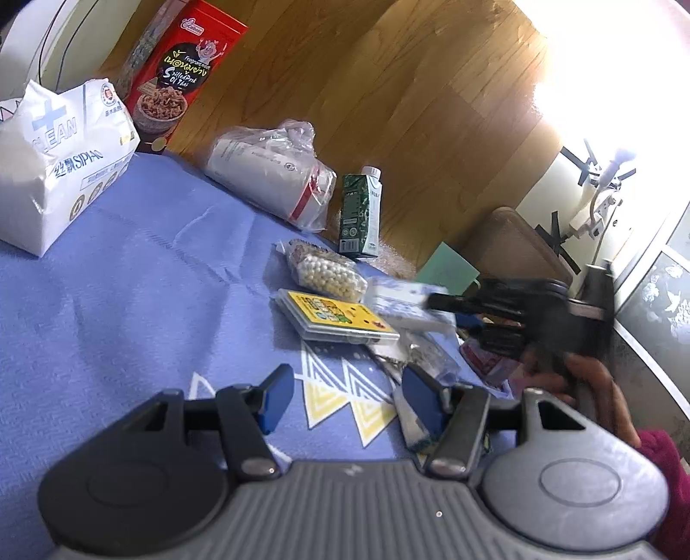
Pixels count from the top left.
Point to the red snack box, then give the depth in millimeters.
(x=177, y=82), 253 millimeters
Point to a yellow card pack, then give the depth in millimeters.
(x=337, y=319), 237 millimeters
Let's figure out how wide the green carton is.
58 millimeters.
Where in the image do you see the cloth, and how far from the camera (in millimeters)?
(x=130, y=302), 141 millimeters
